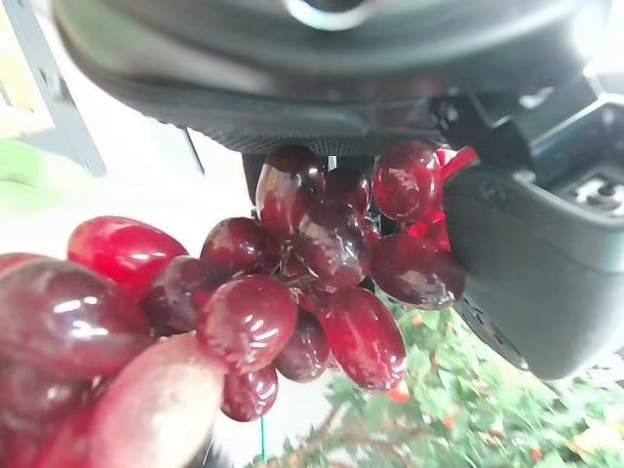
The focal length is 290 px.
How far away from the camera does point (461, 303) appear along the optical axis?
0.081 metres

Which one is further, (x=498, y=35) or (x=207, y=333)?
(x=207, y=333)

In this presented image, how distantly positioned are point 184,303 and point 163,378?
1.6cm

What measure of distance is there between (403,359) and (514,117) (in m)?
0.073

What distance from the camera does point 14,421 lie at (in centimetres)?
6.3

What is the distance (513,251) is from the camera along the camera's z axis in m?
0.053

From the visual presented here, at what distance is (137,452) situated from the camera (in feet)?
0.206

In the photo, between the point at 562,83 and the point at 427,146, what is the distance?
0.034 m

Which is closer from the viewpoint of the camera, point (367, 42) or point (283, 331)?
point (367, 42)

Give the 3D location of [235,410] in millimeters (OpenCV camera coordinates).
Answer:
(-29, 52, 92)

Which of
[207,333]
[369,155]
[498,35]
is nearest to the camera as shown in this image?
[498,35]

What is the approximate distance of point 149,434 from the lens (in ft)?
0.210

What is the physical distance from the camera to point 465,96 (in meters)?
0.046

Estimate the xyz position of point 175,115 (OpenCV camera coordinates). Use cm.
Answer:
(-2.3, -2.0, 4.5)

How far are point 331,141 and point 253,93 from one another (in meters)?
0.031

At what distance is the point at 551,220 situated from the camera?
0.143 ft

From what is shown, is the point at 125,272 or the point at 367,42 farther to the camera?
the point at 125,272

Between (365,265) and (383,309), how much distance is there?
0.016 m

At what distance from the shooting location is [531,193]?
44 millimetres

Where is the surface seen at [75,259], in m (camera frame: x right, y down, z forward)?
(-0.057, 0.003, 0.066)

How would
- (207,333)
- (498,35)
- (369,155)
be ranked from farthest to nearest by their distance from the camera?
(369,155) → (207,333) → (498,35)

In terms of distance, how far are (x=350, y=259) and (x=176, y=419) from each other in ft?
0.175

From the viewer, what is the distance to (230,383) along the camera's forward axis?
8.9 cm
